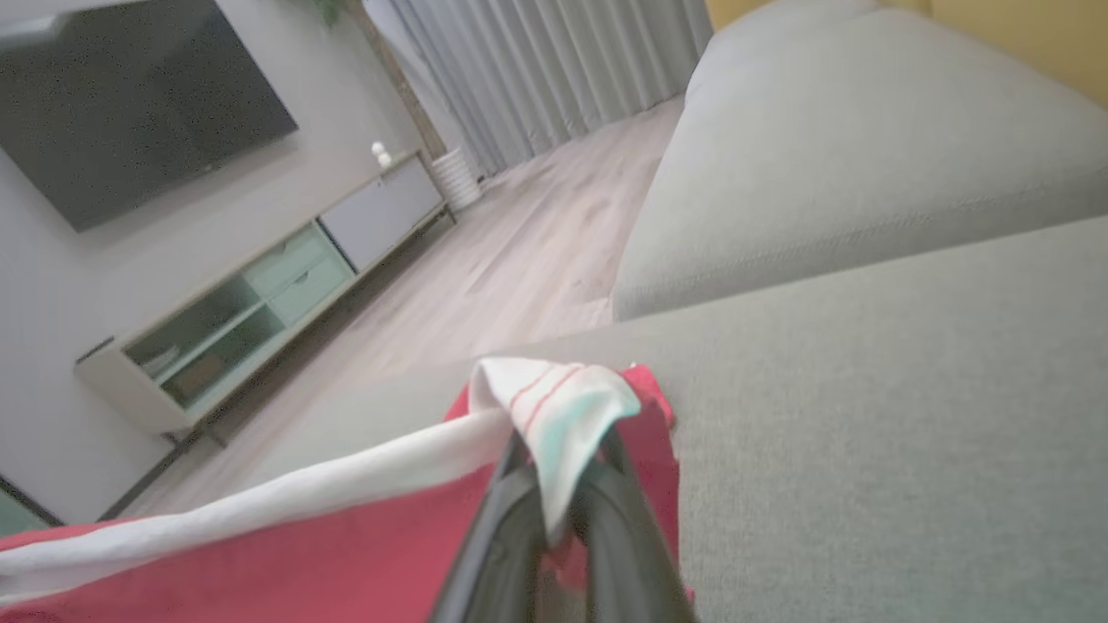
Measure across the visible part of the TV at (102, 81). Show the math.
Real size ≈ 75.9 cm
Endpoints: (69, 13), (157, 196)
Size in the image = √((157 − 69)² + (196 − 13)²) = 203 px
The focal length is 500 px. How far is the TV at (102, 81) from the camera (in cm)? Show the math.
Depth = focal length × real size ÷ size in the image = 500 × 75.9 ÷ 203 = 186.9 cm
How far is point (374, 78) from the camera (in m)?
3.22
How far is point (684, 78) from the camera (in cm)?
331.7
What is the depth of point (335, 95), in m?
2.95
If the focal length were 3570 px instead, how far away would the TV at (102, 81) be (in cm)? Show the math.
Depth = focal length × real size ÷ size in the image = 3570 × 75.9 ÷ 203 = 1334.8 cm
